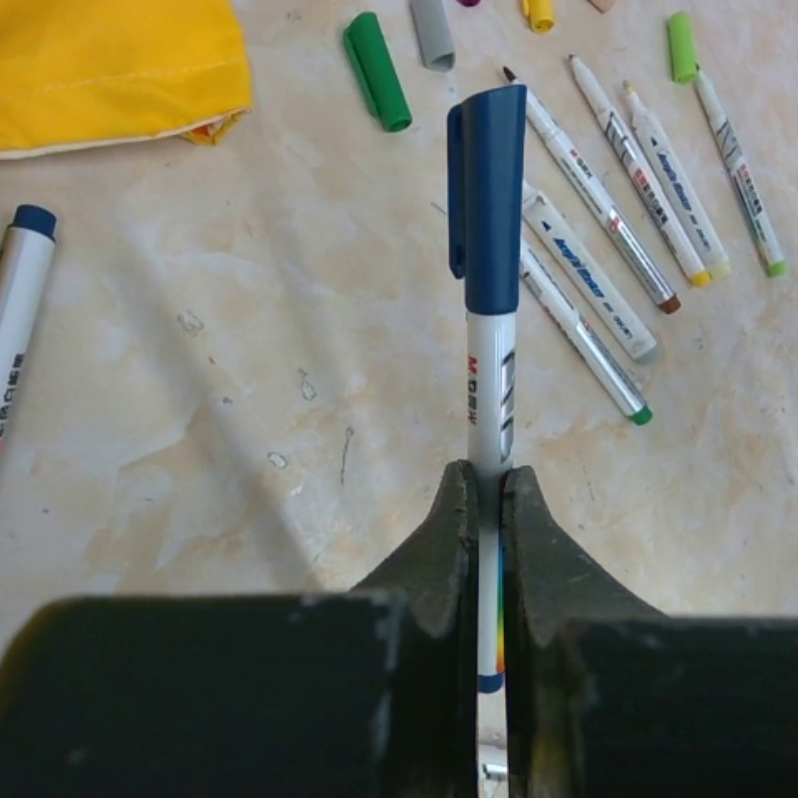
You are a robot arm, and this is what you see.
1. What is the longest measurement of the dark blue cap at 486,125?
about 4.0 centimetres
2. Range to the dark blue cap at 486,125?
about 11.5 centimetres
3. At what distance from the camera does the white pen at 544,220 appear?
about 27.2 centimetres
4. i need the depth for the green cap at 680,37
about 36.8 centimetres
